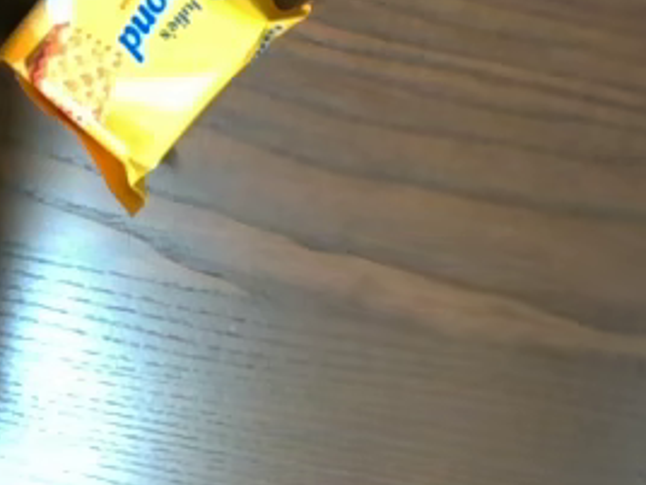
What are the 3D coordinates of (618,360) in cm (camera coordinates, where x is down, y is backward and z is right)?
(3.8, -26.4, 9.5)

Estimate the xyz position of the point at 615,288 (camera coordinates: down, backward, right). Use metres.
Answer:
(0.014, -0.255, 0.092)

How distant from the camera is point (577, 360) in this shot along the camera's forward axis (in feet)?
0.865

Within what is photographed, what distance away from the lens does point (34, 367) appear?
0.259 m

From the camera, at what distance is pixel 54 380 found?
261mm

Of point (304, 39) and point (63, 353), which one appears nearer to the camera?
point (304, 39)

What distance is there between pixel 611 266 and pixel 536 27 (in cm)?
7.9

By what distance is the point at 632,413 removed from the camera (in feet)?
0.892

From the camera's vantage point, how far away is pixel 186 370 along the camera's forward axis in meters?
0.261

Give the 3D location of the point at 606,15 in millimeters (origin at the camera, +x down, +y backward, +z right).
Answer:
(-64, -224, 80)

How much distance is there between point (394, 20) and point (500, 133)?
46 millimetres

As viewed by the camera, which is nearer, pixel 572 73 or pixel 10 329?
pixel 572 73

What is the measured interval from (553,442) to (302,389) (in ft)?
0.286

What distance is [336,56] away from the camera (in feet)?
0.738

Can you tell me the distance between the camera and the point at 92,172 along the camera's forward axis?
235 mm

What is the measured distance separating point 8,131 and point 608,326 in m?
0.198

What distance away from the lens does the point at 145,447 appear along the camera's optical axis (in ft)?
0.890

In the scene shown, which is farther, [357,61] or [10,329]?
[10,329]

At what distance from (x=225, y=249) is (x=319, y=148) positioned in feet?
0.144

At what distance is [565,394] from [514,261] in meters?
0.052

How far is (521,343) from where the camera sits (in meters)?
0.261
